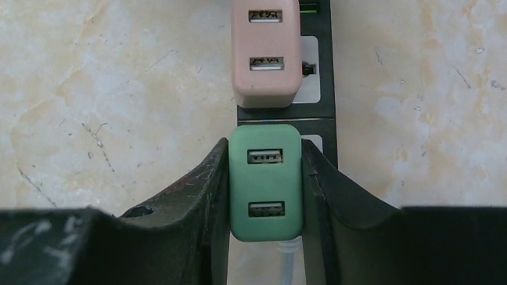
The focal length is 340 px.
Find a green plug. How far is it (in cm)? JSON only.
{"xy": [263, 145], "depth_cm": 11.7}
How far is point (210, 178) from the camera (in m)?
0.098
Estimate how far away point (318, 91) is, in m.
0.166
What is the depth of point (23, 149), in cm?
18.2
